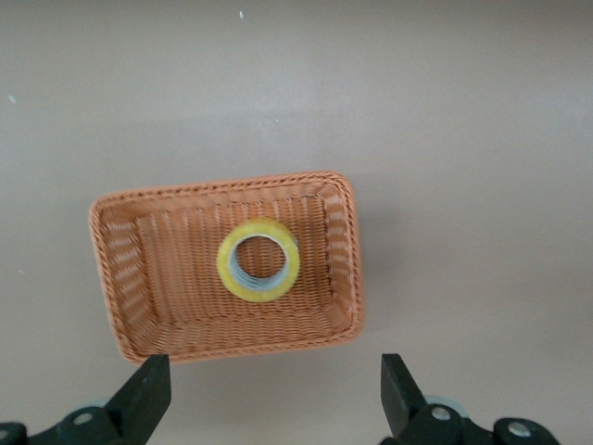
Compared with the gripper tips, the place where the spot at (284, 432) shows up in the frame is lower.
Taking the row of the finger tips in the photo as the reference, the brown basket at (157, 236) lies above it.
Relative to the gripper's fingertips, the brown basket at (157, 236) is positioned 19.8 cm to the left, 1.5 cm up and 36.5 cm forward.
